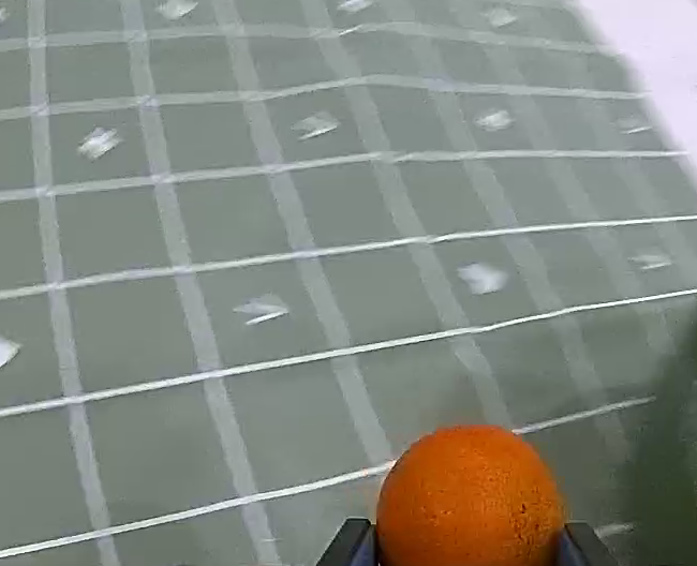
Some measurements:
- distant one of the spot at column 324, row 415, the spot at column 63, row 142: the spot at column 63, row 142
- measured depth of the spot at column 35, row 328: 26.8 cm
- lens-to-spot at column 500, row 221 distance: 35.8 cm
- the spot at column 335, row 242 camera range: 32.6 cm
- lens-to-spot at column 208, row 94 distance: 35.8 cm
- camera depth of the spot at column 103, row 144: 32.6 cm
